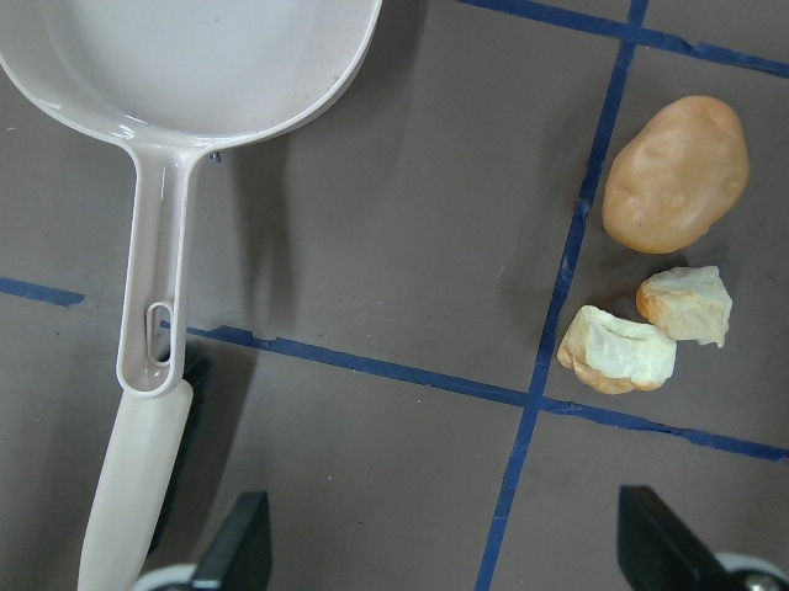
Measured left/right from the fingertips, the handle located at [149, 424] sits 0.16 m left.
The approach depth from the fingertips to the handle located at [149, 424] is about 0.17 m.
